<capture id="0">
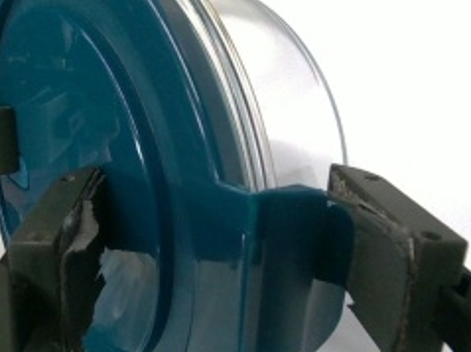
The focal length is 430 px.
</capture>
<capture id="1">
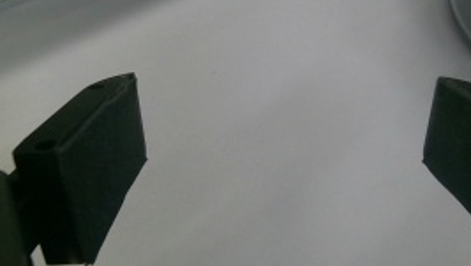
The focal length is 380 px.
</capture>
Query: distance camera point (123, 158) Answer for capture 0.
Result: approximately 85mm
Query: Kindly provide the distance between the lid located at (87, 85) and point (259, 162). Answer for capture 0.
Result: approximately 44mm
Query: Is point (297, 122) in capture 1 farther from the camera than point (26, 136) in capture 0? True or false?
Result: true
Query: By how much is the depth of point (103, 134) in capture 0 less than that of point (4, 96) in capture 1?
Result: 105mm
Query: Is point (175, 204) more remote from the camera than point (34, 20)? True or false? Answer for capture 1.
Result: false
